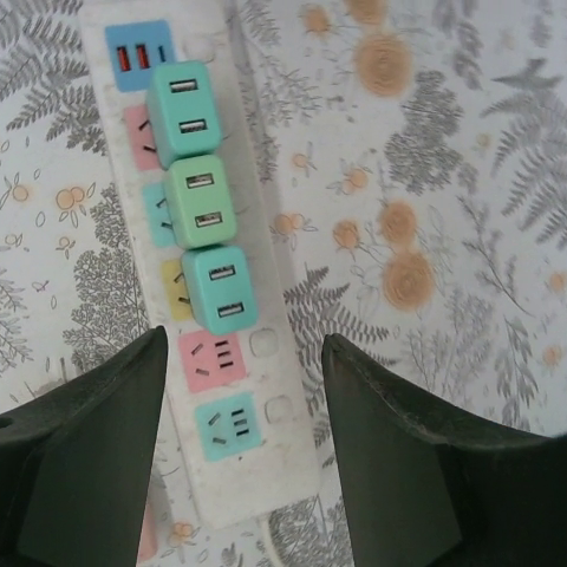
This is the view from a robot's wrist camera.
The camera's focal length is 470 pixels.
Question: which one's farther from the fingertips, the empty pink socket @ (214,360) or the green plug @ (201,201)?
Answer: the empty pink socket

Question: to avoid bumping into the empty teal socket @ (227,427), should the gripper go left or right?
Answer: right

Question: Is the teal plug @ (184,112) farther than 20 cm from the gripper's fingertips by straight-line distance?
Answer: no

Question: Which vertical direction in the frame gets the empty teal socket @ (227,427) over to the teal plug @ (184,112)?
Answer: up

